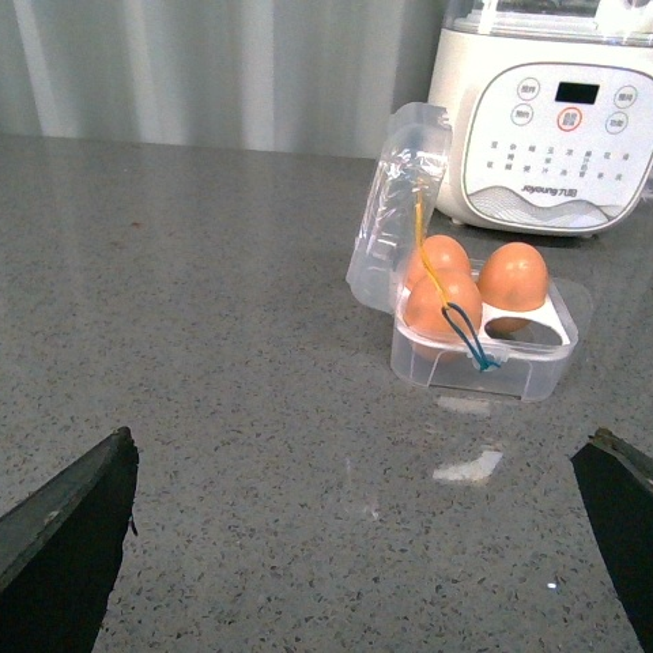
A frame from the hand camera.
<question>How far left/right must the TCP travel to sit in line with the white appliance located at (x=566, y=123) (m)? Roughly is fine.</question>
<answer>Right by 0.21 metres</answer>
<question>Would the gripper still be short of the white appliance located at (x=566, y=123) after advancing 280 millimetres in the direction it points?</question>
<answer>Yes</answer>
